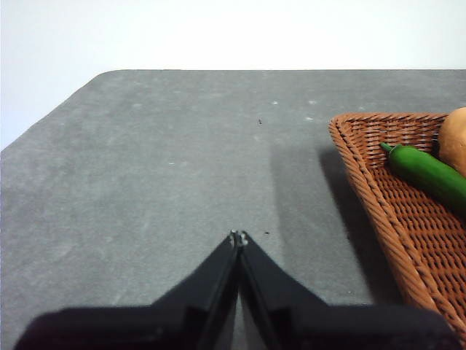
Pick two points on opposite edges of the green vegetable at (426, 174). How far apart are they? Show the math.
Real size ≈ 3.2 cm
Edge pixels: (418, 187), (437, 159)
Apparent size = √((437 - 418)² + (187 - 159)²) = 34 px
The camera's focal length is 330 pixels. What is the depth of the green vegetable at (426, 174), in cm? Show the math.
Distance = focal length · real size / apparent size = 330 · 3.2 / 34 = 31.1 cm
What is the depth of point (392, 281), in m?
0.256
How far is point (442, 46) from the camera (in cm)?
70.5
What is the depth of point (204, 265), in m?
0.100
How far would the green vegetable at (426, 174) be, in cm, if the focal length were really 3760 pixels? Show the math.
Distance = focal length · real size / apparent size = 3760 · 3.2 / 34 = 353.9 cm
